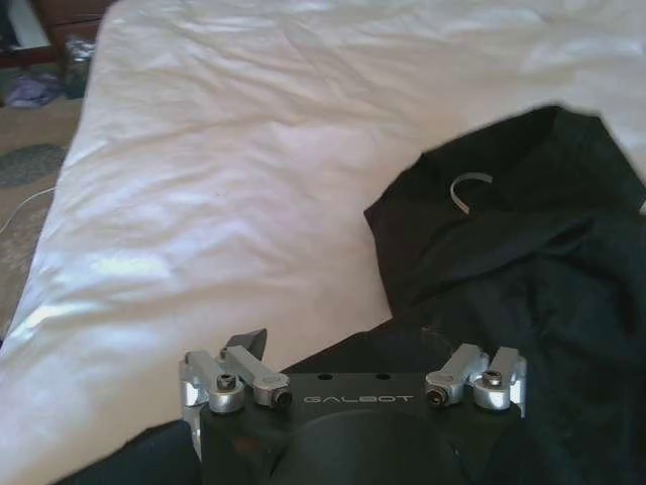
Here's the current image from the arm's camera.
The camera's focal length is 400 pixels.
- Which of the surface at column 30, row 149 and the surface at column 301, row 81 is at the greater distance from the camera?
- The surface at column 30, row 149.
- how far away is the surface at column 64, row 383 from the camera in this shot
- 30.1 centimeters.
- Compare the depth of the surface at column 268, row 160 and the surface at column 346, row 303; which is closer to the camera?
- The surface at column 346, row 303.
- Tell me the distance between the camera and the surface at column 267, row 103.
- 64.5 centimeters.
